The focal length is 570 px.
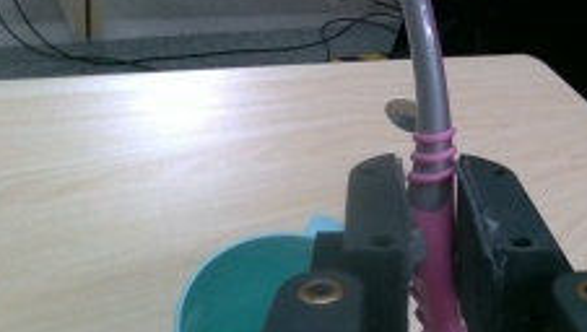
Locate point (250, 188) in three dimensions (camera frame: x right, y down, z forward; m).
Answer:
(-0.028, 0.015, 0.397)

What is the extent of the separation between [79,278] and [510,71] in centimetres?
49.3

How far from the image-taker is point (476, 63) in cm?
60.9

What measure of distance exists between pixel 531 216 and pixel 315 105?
16.07 inches

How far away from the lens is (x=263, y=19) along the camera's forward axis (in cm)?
196.4

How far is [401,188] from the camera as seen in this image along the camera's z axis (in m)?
0.09

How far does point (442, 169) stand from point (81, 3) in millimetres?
1603

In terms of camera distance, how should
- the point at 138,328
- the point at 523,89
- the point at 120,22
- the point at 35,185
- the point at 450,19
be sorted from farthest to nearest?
the point at 120,22 → the point at 450,19 → the point at 523,89 → the point at 35,185 → the point at 138,328

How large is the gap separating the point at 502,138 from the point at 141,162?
0.32 m

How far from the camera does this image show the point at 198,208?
1.227 ft

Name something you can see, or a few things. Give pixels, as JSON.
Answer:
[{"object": "pink toothbrush", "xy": [422, 136]}]

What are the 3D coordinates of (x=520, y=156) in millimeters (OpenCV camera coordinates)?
(209, -8, 496)

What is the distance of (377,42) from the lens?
2.02 m

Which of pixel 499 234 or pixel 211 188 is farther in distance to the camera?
pixel 211 188

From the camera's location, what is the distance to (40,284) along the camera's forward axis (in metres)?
0.32

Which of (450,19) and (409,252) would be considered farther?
(450,19)

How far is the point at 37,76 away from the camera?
1473 mm

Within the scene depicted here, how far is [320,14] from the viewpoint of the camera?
6.777 ft
